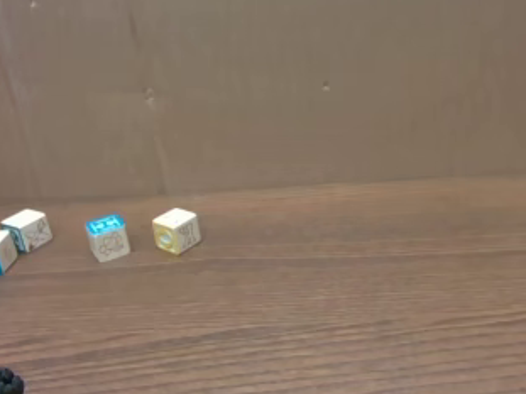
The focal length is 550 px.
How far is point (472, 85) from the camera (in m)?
0.595
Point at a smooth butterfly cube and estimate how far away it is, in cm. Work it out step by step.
Location: (107, 235)
Edges: (103, 217), (113, 258)
Span in the image = √((113 - 103)² + (258 - 217)²) = 42 px
Real span ≈ 3.9 cm
Distance from the camera = focal length × real span / span in the image = 550 × 3.9 / 42 = 51.1 cm
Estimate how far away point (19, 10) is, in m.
0.562
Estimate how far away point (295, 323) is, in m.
0.409
